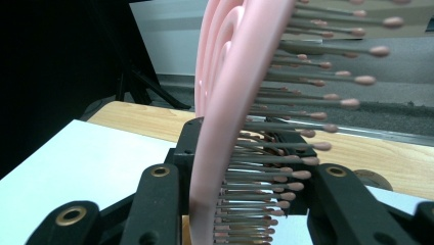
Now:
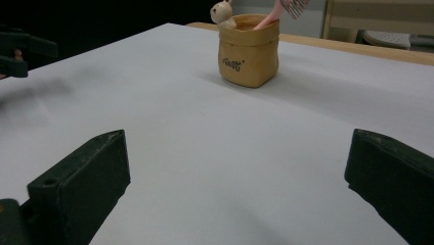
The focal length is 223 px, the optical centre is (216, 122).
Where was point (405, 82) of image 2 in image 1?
out of view
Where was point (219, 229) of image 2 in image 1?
out of view
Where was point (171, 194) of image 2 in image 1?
out of view
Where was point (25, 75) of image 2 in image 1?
out of view
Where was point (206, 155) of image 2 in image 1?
out of view
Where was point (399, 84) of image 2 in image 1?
out of view
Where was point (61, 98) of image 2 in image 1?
out of view
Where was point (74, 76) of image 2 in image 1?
out of view
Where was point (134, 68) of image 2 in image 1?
out of view
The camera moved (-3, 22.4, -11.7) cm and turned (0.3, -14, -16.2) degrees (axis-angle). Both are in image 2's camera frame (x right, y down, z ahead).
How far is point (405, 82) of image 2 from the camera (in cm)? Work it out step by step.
Same point in image 1: out of view, so can't triangulate
Depth: about 26.5 cm
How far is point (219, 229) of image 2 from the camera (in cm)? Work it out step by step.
Same point in image 1: out of view, so can't triangulate
Depth: about 15.5 cm
